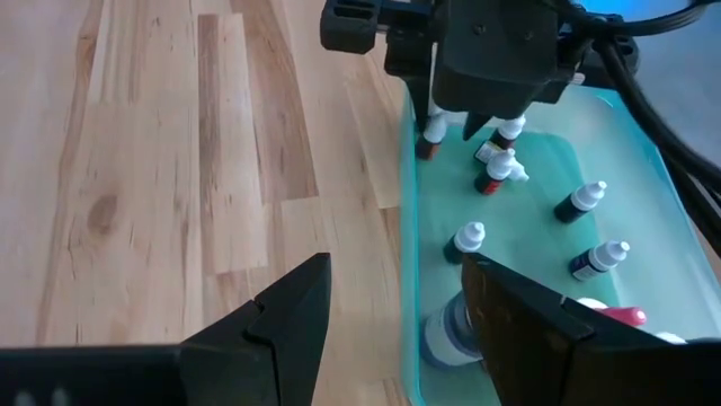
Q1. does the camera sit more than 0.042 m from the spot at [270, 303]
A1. Yes.

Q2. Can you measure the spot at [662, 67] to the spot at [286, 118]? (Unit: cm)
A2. 236 cm.

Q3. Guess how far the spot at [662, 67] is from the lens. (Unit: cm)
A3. 191 cm.

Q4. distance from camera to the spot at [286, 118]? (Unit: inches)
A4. 13 in.

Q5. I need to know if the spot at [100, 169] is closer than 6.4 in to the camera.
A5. No.

